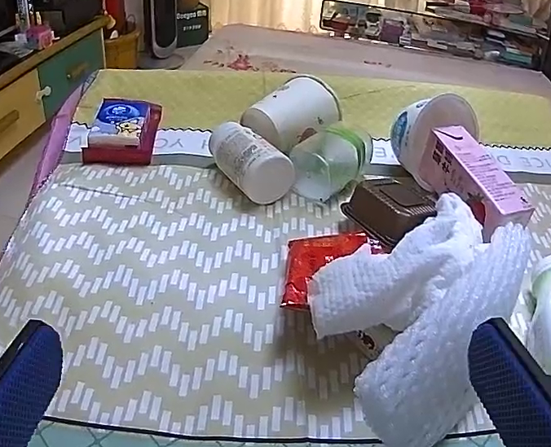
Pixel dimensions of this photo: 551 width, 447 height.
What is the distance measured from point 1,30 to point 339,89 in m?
1.799

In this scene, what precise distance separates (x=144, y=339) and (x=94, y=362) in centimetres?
3.6

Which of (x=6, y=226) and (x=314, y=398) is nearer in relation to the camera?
(x=314, y=398)

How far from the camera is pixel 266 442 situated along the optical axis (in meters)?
0.261

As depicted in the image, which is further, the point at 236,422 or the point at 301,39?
the point at 301,39

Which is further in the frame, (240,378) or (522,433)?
(240,378)

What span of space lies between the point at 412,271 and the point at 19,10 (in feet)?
6.816

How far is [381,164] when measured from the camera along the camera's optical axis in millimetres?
496

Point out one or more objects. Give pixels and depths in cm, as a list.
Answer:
- table (182,290): 34.9 cm
- pink carton (480,176): 39.8 cm

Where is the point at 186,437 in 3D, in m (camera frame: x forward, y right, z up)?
(0.260, -0.049, -0.121)

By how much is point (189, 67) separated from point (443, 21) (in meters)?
1.446

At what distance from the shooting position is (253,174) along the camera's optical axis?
41.1cm

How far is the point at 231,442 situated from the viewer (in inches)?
10.24

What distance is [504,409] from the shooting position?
0.301 feet

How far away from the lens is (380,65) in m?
2.233

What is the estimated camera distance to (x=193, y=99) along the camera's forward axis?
567mm

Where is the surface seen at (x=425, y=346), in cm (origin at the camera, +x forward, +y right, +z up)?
(22.5, 7.0, -5.9)

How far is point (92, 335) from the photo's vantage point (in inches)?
12.16
